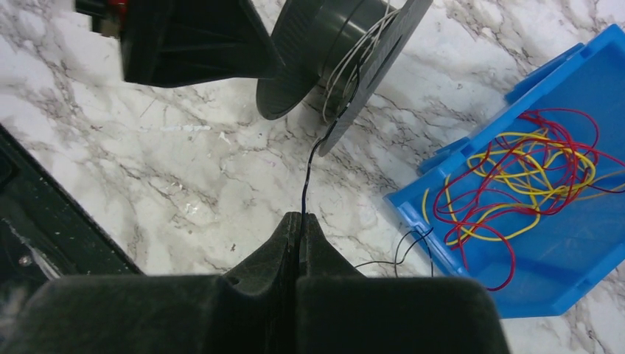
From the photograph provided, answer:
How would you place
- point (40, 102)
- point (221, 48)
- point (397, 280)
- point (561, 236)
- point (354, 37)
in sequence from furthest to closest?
point (40, 102) > point (561, 236) > point (354, 37) > point (221, 48) > point (397, 280)

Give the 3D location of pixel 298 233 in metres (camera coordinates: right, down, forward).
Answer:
(-0.006, 0.019, 0.113)

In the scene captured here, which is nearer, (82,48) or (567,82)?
(567,82)

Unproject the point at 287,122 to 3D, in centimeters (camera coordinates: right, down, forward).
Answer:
(-3.1, -6.8, 38.0)

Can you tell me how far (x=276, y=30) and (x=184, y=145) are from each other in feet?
0.708

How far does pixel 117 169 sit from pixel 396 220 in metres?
0.334

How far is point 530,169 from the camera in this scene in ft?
1.195

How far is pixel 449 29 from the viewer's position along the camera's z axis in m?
0.389

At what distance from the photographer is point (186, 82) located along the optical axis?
15.9 cm

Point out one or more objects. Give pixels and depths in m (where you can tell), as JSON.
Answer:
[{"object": "blue bin", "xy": [589, 244], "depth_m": 0.280}, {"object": "thin black cable", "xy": [308, 173]}, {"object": "spool", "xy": [332, 44], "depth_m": 0.250}]

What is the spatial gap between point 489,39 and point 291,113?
10.21 inches

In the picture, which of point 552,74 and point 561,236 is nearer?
point 552,74

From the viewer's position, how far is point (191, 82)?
0.530ft

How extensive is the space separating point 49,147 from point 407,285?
0.480 metres

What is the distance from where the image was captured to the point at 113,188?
375 millimetres

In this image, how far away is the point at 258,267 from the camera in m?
0.083

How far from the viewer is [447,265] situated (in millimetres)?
315

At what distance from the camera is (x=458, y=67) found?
0.384m
